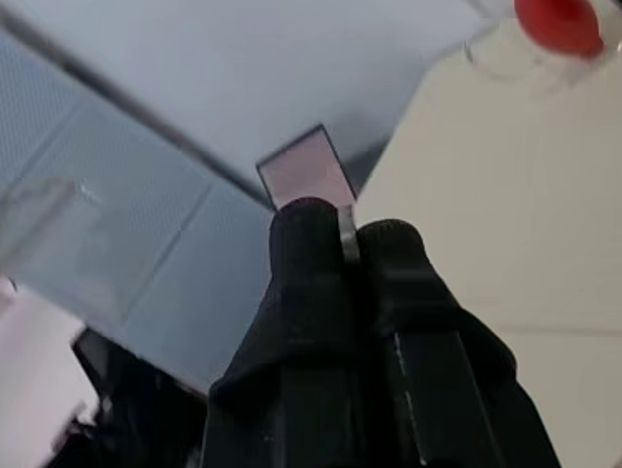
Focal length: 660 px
distance the point at (559, 45) and the point at (397, 317)
Report lengths in inches.
about 20.0 inches
Next: the point at (397, 317) or the point at (35, 228), which is closer to the camera?
the point at (397, 317)
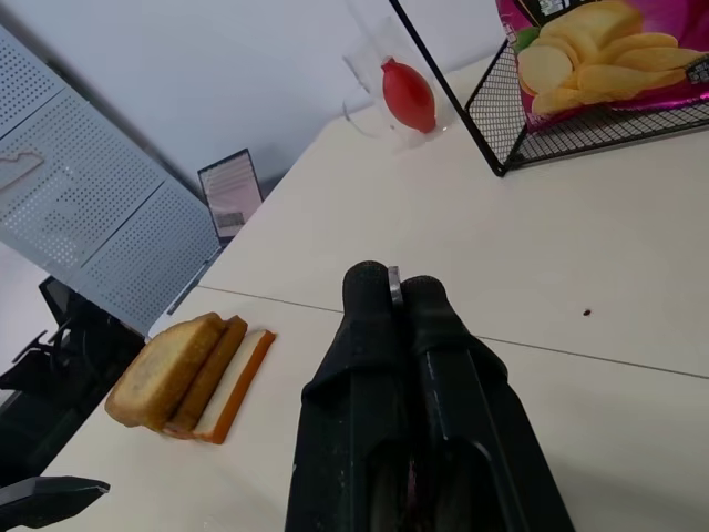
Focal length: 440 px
distance the point at (472, 347) and the point at (120, 166)
Report lengths in inches.
about 60.7 inches
Next: the point at (120, 166) or the point at (472, 347), which is closer to the camera?
the point at (472, 347)
